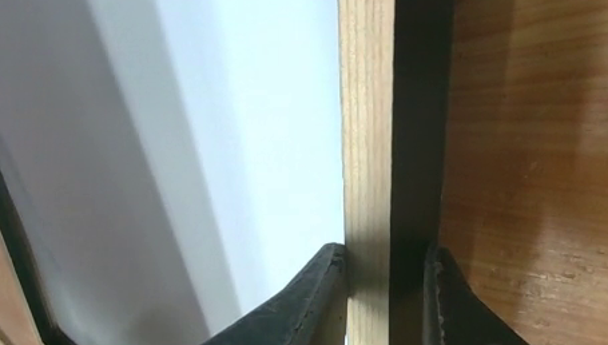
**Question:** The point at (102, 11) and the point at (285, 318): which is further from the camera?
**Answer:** point at (102, 11)

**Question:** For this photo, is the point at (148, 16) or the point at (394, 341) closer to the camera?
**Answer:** point at (394, 341)

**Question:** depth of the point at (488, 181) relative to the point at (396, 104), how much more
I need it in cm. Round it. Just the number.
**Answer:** 4

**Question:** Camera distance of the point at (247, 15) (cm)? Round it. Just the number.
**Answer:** 20

